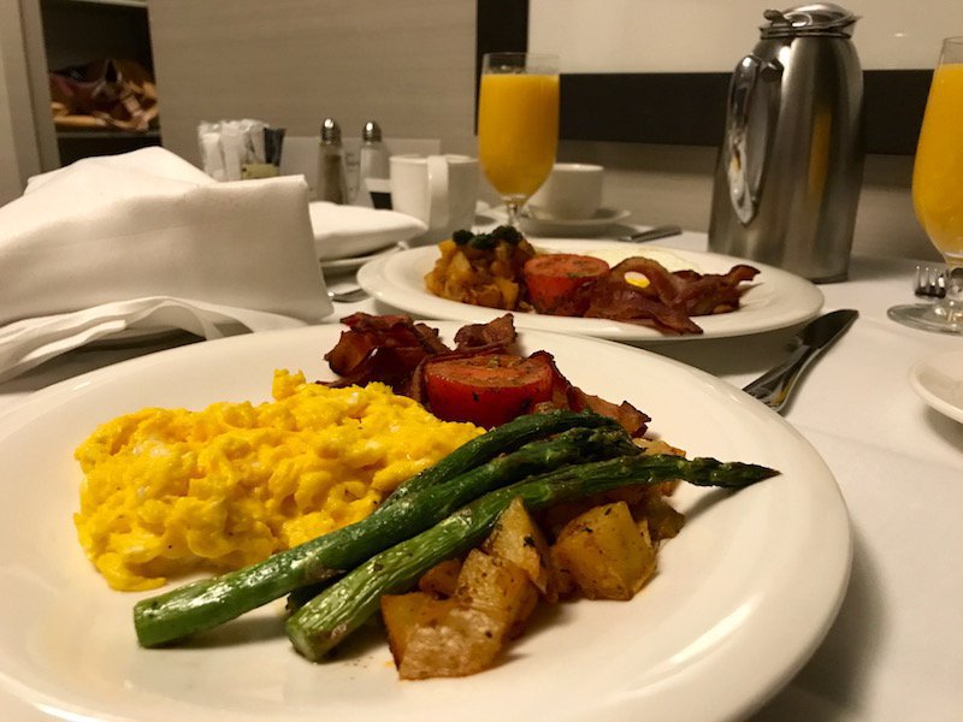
Can you estimate how far the stemmed wine glass at pixel (518, 124) is from the white dinner plate at pixel (751, 318) in inches? Format: JSON
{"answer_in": 13.3}

What's the depth of the stemmed wine glass at pixel (518, 124) in this frame in inches? Format: JSON
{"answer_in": 33.5}

does the camera sit more than 30 in from the white dinner plate at pixel (751, 318)
Format: JSON
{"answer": false}

How far away does the table knife at pixel (801, 357) sit from the point where this was shot in inches? Format: JSON
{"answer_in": 22.0}

